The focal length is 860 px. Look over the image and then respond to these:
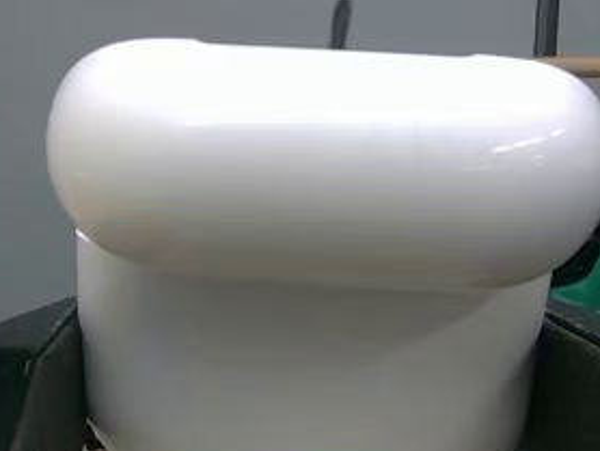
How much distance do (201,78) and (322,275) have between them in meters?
0.021

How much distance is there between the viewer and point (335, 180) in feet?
0.241

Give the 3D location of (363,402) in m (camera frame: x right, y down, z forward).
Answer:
(0.007, 0.019, 0.090)

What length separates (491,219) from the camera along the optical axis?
0.074m

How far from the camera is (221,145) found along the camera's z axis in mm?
73

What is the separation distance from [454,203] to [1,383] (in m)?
0.043

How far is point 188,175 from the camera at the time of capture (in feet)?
0.240

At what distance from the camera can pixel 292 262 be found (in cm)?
7.7

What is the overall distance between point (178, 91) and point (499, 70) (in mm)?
29

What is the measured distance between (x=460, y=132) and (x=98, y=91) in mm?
32

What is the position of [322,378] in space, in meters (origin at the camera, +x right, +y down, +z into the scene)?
(0.002, 0.016, 0.089)

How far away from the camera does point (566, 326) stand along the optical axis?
0.092 m

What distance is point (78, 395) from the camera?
3.64 inches

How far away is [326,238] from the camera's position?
75 millimetres

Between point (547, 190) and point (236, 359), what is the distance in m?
0.035

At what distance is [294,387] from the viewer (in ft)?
0.291

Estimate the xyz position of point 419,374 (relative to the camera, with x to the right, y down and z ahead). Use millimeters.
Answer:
(12, 15, 89)
